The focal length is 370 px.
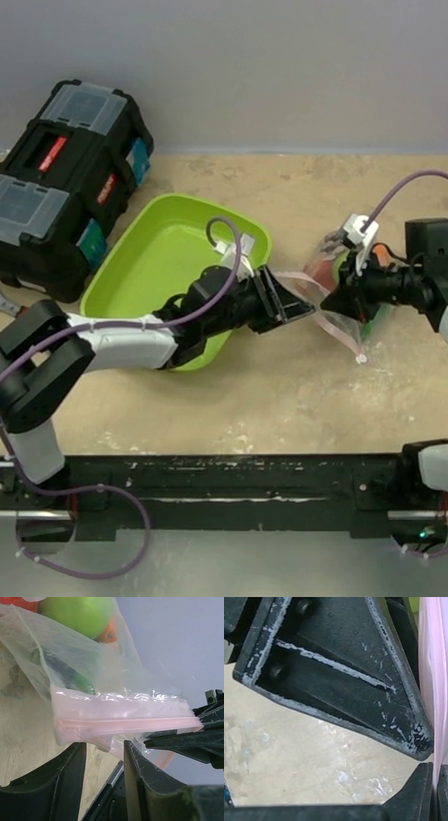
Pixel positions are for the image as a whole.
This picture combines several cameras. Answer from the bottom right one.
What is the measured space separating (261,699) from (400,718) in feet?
0.860

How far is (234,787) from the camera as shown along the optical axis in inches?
15.38

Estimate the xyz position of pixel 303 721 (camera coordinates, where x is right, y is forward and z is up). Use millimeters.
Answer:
(-28, 373, -11)

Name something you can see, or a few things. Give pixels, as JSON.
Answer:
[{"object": "pink zip strip", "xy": [443, 640]}]

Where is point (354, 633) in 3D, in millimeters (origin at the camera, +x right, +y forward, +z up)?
(8, 152, 31)

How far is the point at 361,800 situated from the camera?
0.333 m

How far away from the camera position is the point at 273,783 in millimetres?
373

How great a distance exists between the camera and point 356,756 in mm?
343

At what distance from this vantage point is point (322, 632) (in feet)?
0.513

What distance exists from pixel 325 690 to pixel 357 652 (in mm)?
23

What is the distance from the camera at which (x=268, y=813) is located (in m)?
0.038

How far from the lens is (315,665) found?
163 millimetres

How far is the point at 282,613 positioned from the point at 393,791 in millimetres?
214

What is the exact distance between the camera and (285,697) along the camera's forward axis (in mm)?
160
